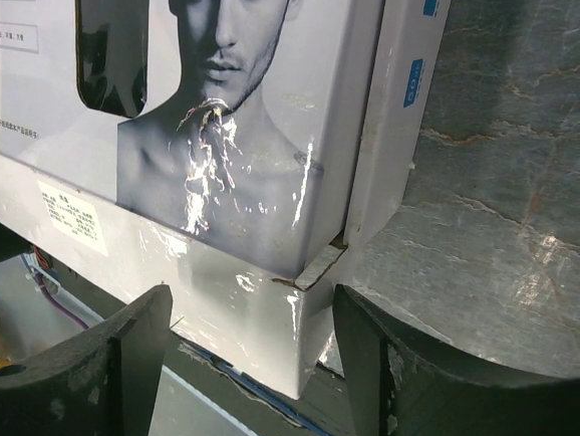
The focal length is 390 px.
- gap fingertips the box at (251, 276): 17 millimeters.
